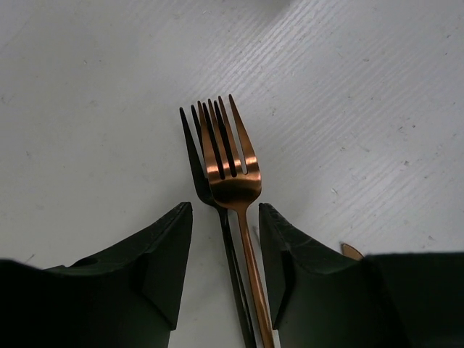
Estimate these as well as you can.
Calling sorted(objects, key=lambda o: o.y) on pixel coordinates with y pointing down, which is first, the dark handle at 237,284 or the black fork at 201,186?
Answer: The black fork.
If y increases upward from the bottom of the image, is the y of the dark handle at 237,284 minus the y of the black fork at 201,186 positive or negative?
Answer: Negative.
